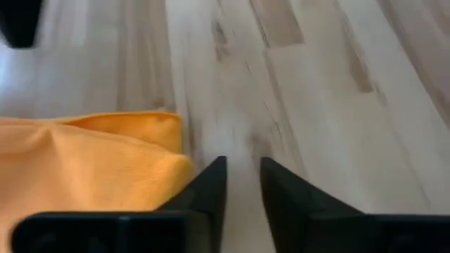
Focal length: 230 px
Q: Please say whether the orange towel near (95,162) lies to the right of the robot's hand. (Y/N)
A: N.
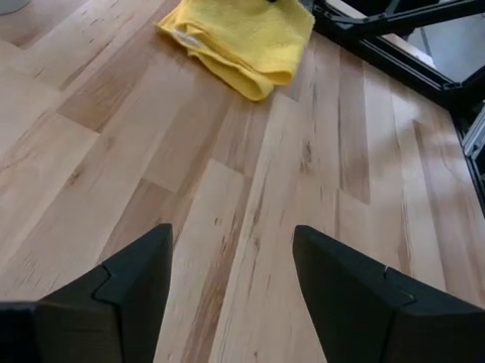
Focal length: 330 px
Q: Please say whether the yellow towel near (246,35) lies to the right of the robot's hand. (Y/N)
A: Y.
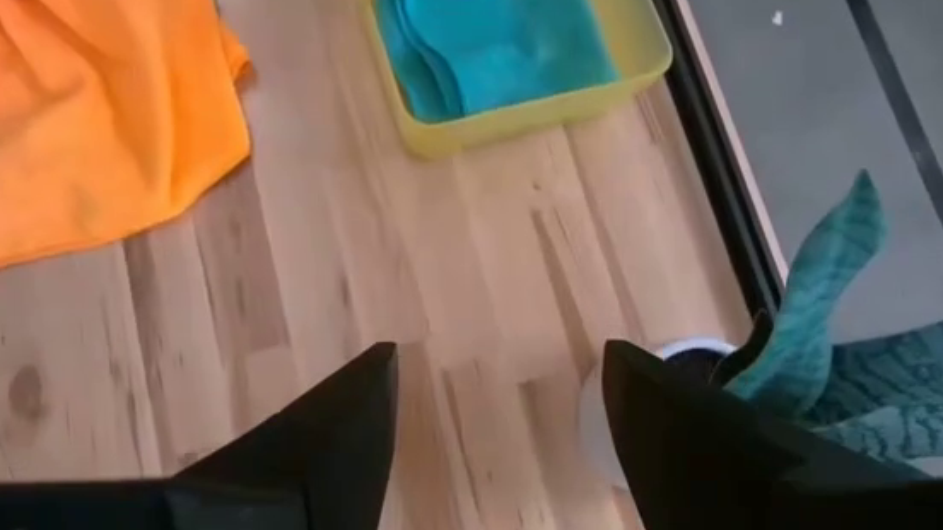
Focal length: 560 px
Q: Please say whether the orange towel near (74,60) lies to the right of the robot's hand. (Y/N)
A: N.
